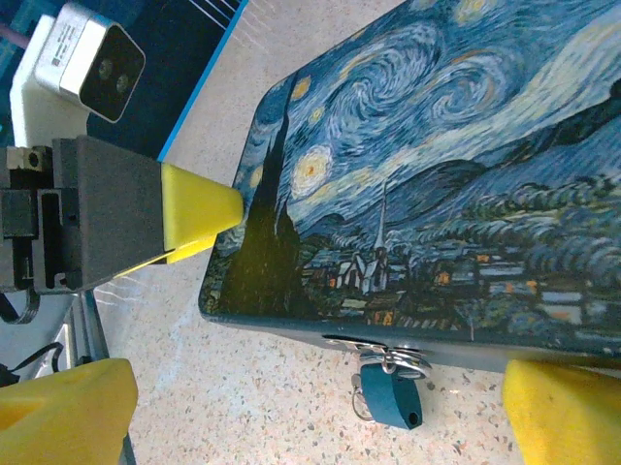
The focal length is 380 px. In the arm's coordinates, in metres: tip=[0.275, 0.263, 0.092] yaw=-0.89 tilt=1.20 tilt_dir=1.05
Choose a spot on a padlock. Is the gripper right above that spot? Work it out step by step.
Padlock: pixel (388, 397)
Where the gripper would land: (468, 416)
Error right in the image ≈ -0.015 m
Error up in the image ≈ 0.006 m
Image right, in the arm's axes = (cos(yaw), sin(yaw)) = (cos(-0.89), sin(-0.89)) = (0.629, -0.777)
Image up, in the arm's axes = (-sin(yaw), cos(yaw)) = (0.777, 0.629)
Move = error right · image right + error up · image up = -0.015 · (0.629, -0.777) + 0.006 · (0.777, 0.629) = (-0.005, 0.015) m
Goal = tip + move = (0.275, 0.263) + (-0.005, 0.015) = (0.270, 0.278) m
Distance to move = √((-0.005)² + 0.015²) = 0.016 m
Lined up (within 0.02 m)? 0.016 < 0.02, so yes
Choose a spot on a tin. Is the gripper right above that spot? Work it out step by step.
Tin: pixel (437, 174)
Where the gripper would land: (468, 416)
Error right in the image ≈ 0.038 m (as if seen from straight overhead; perspective puts the point's pixel left of the landing spot)
Error up in the image ≈ 0.047 m
Image right, in the arm's axes = (cos(yaw), sin(yaw)) = (cos(-0.89), sin(-0.89)) = (0.629, -0.777)
Image up, in the arm's axes = (-sin(yaw), cos(yaw)) = (0.777, 0.629)
Move = error right · image right + error up · image up = 0.038 · (0.629, -0.777) + 0.047 · (0.777, 0.629) = (0.060, 0.000) m
Goal = tip + move = (0.275, 0.263) + (0.060, 0.000) = (0.335, 0.263) m
Distance to move = √(0.060² + 0.000²) = 0.060 m
Lined up (within 0.02 m)? 0.060 ≥ 0.02, so no
